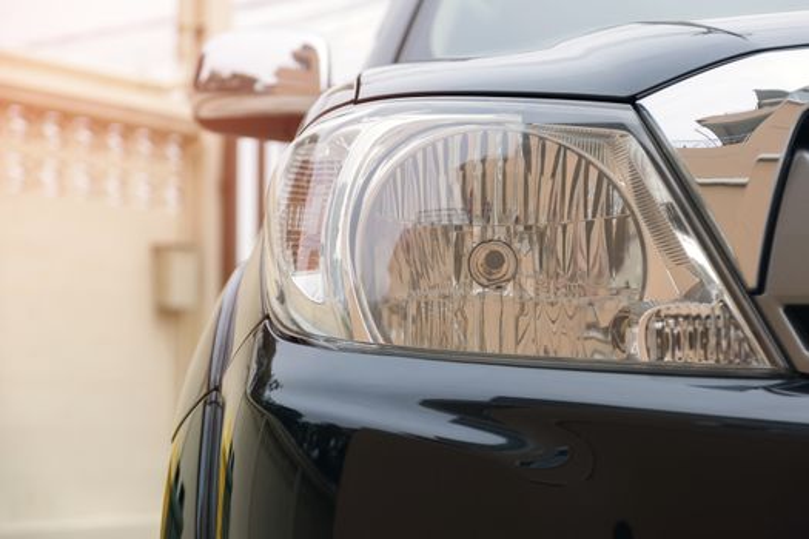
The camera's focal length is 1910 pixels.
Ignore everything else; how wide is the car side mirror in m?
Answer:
Roughly 0.20m
